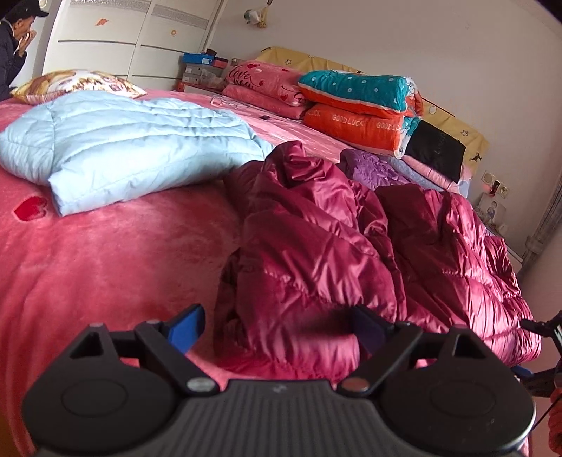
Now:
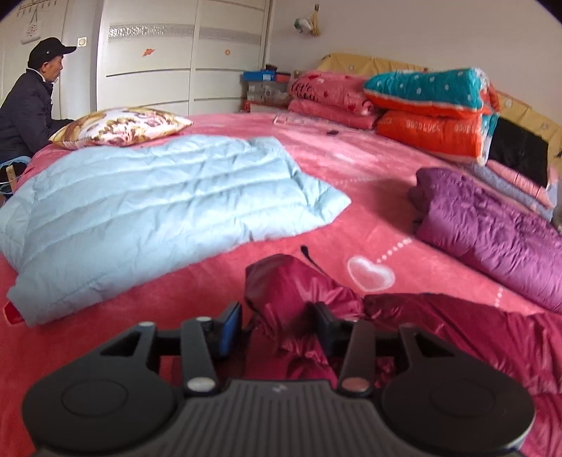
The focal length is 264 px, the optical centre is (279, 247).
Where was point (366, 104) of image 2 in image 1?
[298, 96]
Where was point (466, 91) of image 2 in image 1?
[393, 95]
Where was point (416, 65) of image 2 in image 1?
[350, 67]
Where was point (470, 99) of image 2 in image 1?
[395, 102]
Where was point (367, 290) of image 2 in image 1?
hidden
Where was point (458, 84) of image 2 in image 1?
[387, 88]
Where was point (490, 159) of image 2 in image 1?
[406, 154]
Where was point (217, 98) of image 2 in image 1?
[154, 76]
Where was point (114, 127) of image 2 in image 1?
[85, 84]
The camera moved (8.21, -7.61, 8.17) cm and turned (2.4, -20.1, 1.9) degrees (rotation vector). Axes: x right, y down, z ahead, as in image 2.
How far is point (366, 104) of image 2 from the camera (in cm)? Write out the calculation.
Same point in image 1: (298, 96)
Lens distortion: too large to triangulate
Estimated depth ≈ 116.8 cm
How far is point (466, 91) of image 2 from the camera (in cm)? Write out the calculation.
Same point in image 1: (393, 95)
Lens distortion: too large to triangulate
Estimated depth ≈ 70.6 cm
